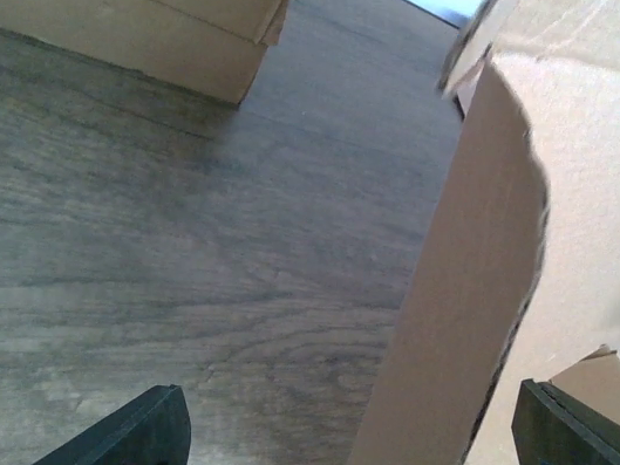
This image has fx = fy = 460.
Question: How far forward along the tool axis does the box @ 116,12 sit relative to the gripper's fingertips? Use inches.
Answer: 8.3

Question: Operator question: how far should I jog the arm left/right and up/down to center on the box @ 116,12? Use inches. Use signs: + is right and up.
Answer: (-5.1, +3.2)

